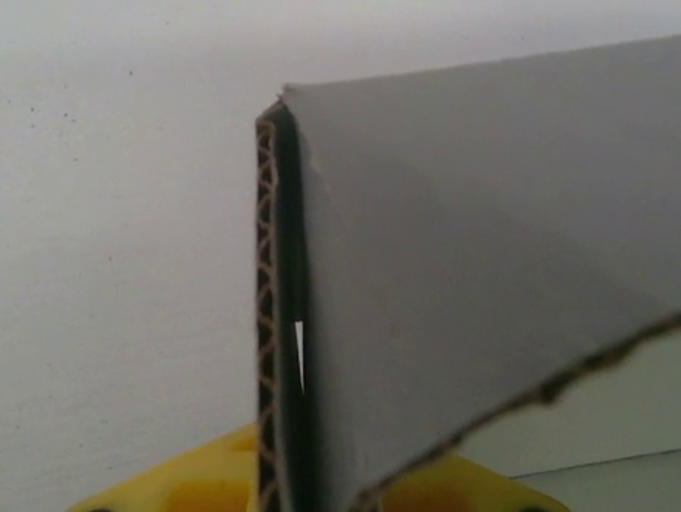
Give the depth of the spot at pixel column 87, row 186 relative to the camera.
about 6.7 inches
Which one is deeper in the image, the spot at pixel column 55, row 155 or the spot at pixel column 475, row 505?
the spot at pixel column 55, row 155
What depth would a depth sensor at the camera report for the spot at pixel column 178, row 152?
about 7.3 inches
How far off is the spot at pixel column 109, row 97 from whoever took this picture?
about 7.3 inches
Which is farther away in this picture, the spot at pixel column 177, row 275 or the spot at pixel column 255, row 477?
the spot at pixel column 177, row 275
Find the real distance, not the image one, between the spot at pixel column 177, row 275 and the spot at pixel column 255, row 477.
about 4.3 inches
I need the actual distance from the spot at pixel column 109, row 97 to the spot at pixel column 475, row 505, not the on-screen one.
about 6.7 inches
